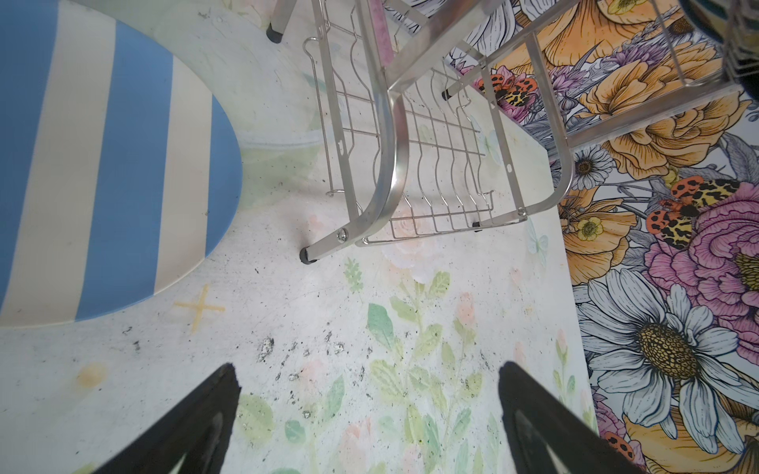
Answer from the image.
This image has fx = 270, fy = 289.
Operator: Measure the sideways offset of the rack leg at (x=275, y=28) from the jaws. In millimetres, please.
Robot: 100 mm to the left
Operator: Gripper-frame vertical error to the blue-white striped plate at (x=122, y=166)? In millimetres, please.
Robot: 40 mm up
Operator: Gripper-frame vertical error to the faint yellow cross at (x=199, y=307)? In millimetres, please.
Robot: 51 mm down
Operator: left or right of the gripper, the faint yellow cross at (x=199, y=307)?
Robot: left
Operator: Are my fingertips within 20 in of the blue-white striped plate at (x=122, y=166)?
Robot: yes
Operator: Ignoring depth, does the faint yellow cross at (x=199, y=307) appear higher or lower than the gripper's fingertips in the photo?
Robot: higher
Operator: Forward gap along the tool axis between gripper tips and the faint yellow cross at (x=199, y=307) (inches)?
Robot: roughly 3.6 in
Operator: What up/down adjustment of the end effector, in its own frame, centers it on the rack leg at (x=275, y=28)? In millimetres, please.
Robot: 138 mm up
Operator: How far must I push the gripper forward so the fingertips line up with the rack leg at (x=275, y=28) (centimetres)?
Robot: roughly 27.5 cm
